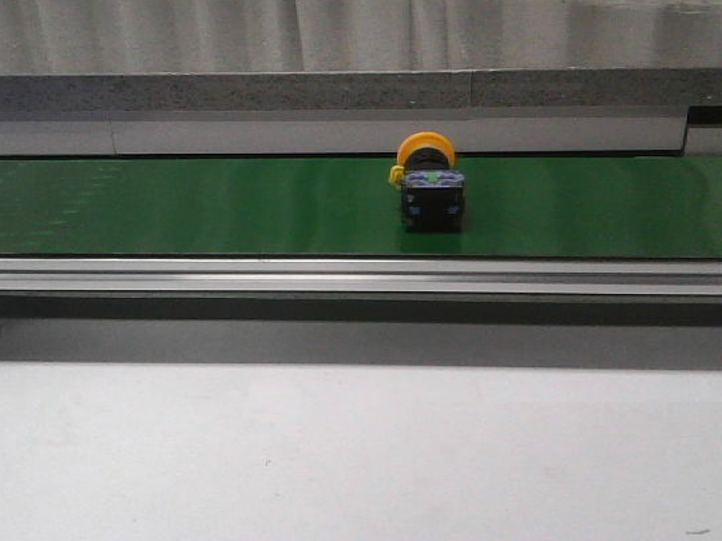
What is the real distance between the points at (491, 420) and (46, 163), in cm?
36.8
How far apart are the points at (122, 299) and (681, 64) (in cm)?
54.5
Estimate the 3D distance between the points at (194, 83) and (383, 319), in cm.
35.9
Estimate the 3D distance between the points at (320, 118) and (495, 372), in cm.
38.9
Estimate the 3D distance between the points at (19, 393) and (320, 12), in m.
1.017
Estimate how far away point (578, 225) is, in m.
0.383
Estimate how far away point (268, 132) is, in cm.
69.2
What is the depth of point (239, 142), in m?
0.696
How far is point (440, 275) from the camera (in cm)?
36.2
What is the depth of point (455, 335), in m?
0.401
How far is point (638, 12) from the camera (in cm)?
123.5
